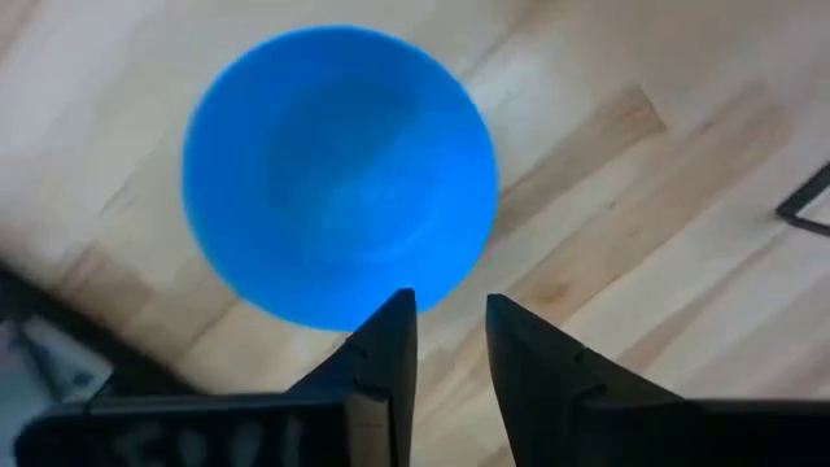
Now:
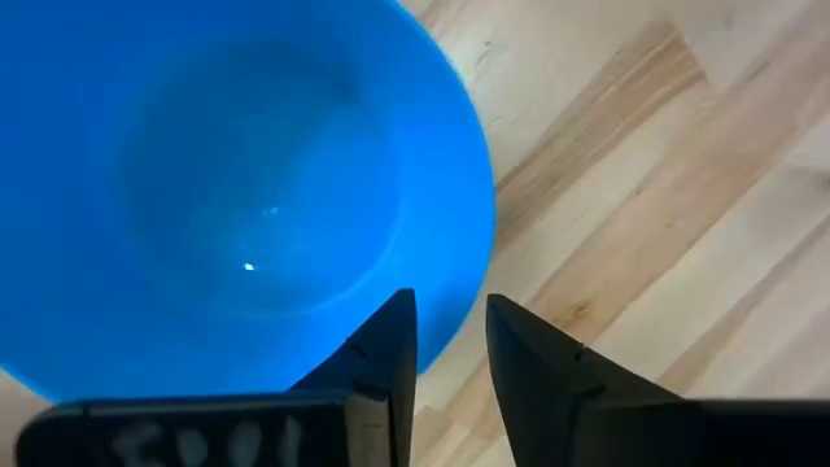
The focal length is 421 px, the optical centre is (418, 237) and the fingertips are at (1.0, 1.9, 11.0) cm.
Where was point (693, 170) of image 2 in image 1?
[655, 194]
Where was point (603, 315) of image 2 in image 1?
[580, 296]
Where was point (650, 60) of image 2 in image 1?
[624, 112]
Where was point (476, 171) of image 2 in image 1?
[485, 183]
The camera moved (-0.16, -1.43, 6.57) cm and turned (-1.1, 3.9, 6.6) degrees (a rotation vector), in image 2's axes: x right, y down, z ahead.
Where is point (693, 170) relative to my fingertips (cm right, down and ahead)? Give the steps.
In image 1: (655, 194)
Lens distortion: small
Corrected for the turn = (655, 194) rotated by (1.1, -3.9, -6.6) degrees = (613, 163)
Shift in x = 613 - 693 = -80 px
Pixels from centre = 613 - 418 = 195 px
Depth = (focal length * move right - pixels from centre * move ahead) / shift = (421 * (-0.16) - 195 * 6.57) / (-80) = (-67.36 - 1281.15) / (-80) = -1348.51 / (-80) = 16.9 cm
Right of the camera ≈ 11.2 cm
Down from the camera ≈ -2.7 cm
Offset = (right, down, depth) - fingertips = (11.2, -2.7, 16.9) - (1.0, 1.9, 11.0) = (10.2, -4.6, 5.9) cm
Is that point where the fingertips would close? no
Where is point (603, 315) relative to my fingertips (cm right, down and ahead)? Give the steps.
In image 1: (580, 296)
Lens distortion: small
Corrected for the turn = (580, 296) rotated by (1.1, -3.9, -6.6) degrees = (553, 270)
Shift in x = 553 - 603 = -50 px
Pixels from centre = 553 - 418 = 135 px
Depth = (focal length * move right - pixels from centre * move ahead) / shift = (421 * (-0.16) - 135 * 6.57) / (-50) = (-67.36 - 886.95) / (-50) = -954.31 / (-50) = 19.1 cm
Right of the camera = (x - centre x) * depth / focal length = (603 - 418) * 19.1 / 421 = 8.4 cm
Down from the camera = (y - centre y) * depth / focal length = (315 - 237) * 19.1 / 421 = 3.5 cm
Offset = (right, down, depth) - fingertips = (8.4, 3.5, 19.1) - (1.0, 1.9, 11.0) = (7.4, 1.6, 8.1) cm
Is that point where the fingertips would close? no
